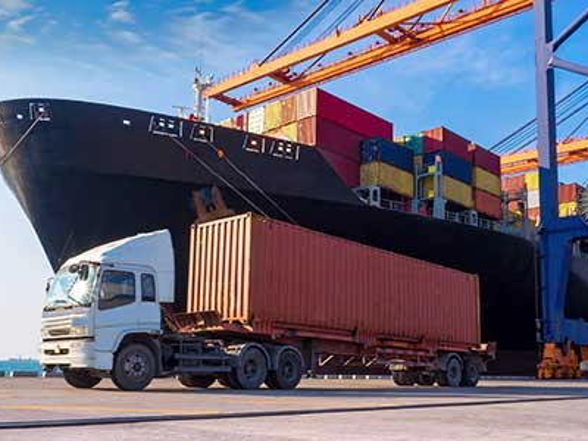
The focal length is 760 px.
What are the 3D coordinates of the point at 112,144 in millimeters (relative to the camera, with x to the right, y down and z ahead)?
(-4830, -2016, 20285)

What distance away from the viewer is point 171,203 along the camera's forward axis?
68.7ft

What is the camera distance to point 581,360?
30647 mm

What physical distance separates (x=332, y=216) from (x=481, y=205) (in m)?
8.23

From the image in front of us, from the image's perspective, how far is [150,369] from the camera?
13.9 metres

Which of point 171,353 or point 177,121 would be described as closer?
point 171,353

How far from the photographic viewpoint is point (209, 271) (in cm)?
1579

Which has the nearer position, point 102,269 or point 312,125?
point 102,269

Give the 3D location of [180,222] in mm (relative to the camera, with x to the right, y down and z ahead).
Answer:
(-3183, 61, 21250)

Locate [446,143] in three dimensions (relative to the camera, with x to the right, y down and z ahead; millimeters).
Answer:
(5576, -2829, 27543)

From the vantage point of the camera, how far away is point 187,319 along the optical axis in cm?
1567

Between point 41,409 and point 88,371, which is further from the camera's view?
point 88,371

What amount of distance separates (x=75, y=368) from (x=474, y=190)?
19.0 m

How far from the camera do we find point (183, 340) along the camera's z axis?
14.5 metres

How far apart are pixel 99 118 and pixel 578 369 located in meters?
20.2

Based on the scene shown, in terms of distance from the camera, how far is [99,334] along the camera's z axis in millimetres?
13347

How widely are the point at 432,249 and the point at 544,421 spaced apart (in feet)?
58.4

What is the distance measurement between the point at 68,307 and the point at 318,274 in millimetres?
5352

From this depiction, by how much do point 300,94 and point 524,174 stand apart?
22.0 metres

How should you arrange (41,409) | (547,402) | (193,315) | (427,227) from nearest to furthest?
(41,409) → (547,402) → (193,315) → (427,227)

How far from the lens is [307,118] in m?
24.3

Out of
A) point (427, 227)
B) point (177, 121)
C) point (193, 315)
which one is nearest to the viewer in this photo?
point (193, 315)

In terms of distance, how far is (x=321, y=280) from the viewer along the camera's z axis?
54.2 feet
